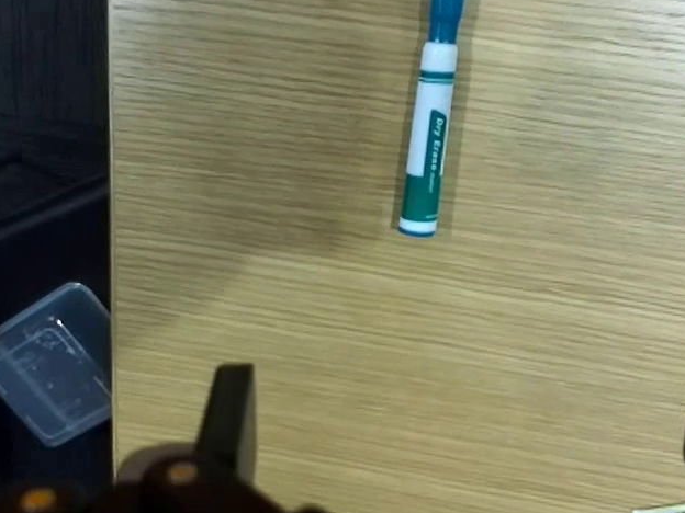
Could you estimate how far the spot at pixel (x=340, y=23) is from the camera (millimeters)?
415 millimeters

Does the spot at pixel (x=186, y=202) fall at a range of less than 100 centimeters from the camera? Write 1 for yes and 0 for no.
1

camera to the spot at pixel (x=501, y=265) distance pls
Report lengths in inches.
17.4 inches

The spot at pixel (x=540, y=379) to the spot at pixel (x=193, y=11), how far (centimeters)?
27.7 centimeters

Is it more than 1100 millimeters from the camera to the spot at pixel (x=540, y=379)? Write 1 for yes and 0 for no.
0

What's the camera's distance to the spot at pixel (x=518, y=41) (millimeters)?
406 millimeters

